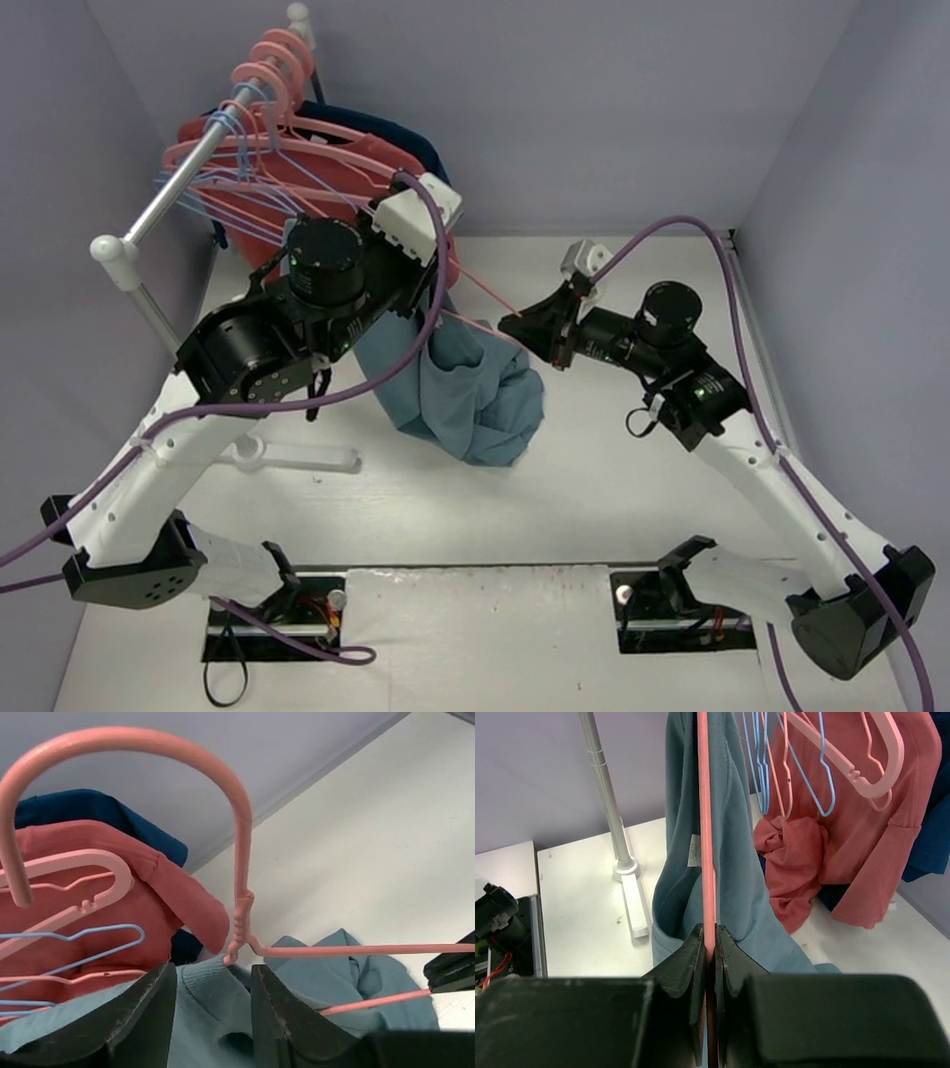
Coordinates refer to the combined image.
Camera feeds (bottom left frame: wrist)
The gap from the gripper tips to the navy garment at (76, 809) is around 339 millimeters.
